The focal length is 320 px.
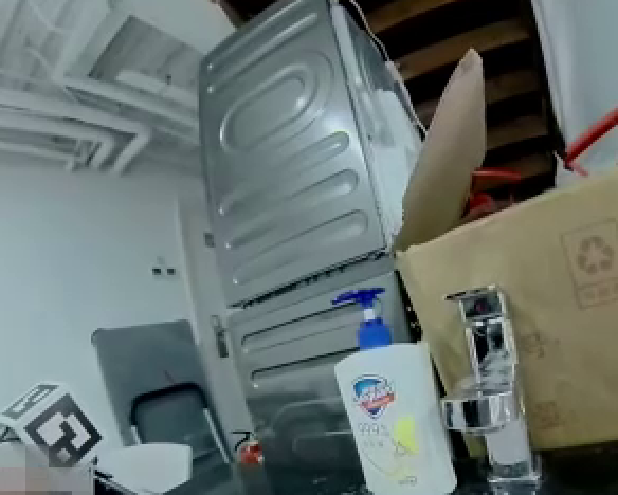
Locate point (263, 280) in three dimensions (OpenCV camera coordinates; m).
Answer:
(-0.112, 0.078, 0.812)

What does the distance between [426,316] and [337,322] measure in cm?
37.5

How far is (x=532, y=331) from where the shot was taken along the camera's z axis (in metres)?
0.246

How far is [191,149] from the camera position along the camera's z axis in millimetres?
2916

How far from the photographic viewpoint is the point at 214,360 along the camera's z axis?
2.475m

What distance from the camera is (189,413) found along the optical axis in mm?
1932

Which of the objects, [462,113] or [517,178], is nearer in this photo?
[462,113]

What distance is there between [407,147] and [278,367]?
642 millimetres

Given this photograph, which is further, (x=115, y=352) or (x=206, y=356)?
(x=206, y=356)

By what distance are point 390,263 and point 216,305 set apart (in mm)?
2347

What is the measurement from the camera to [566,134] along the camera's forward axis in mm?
1739

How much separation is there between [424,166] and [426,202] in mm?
58

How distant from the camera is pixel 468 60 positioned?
0.334 metres

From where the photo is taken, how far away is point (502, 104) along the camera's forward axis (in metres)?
1.710

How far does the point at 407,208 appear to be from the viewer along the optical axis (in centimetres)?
34.7

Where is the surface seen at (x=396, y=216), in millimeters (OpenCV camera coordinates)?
(180, -69, 674)

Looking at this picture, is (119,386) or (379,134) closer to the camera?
(379,134)
